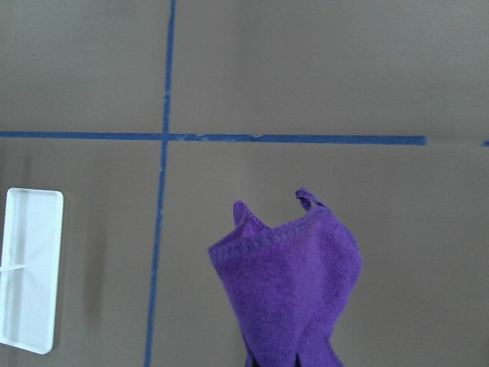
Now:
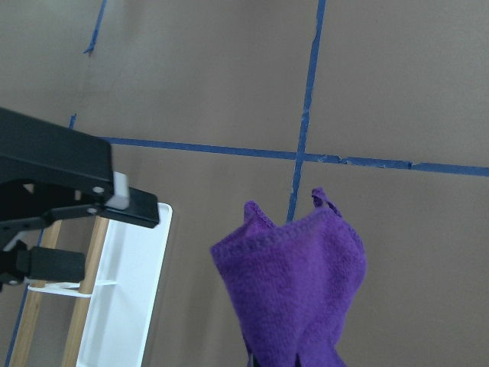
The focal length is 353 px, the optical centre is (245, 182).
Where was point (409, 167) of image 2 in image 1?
[253, 139]
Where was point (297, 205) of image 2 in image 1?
[166, 182]
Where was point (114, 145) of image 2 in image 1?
[5, 138]
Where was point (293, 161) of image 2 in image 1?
[160, 142]
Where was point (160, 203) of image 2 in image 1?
[50, 191]
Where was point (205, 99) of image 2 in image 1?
[80, 87]
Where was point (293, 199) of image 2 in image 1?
[162, 177]
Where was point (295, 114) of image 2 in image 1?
[158, 96]
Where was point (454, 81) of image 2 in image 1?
[288, 55]
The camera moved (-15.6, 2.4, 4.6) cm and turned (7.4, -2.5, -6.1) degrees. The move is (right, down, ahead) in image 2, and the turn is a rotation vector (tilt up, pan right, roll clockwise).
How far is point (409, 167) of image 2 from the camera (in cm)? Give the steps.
In image 1: (253, 139)
Lens distortion: small
Without the rotation = (253, 139) rotated by (-7.4, 2.5, 6.1) degrees = (270, 187)
Parallax in x = 270 − 409 = -139 px
Pixels from centre = 270 − 245 = 25 px
Depth = (focal length × move right − pixels from centre × move ahead) ÷ parallax = (353 × (-15.6) − 25 × 4.6) ÷ (-139) = (-5506.8 − 115) ÷ (-139) = -5621.8 ÷ (-139) = 40.4 cm
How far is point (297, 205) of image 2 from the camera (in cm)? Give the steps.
In image 1: (166, 182)
Lens distortion: small
Without the rotation = (166, 182) rotated by (-7.4, 2.5, 6.1) degrees = (180, 220)
Parallax in x = 180 − 297 = -117 px
Pixels from centre = 180 − 245 = -65 px
Depth = (focal length × move right − pixels from centre × move ahead) ÷ parallax = (353 × (-15.6) − (-65) × 4.6) ÷ (-117) = (-5506.8 − (-299)) ÷ (-117) = -5207.8 ÷ (-117) = 44.5 cm
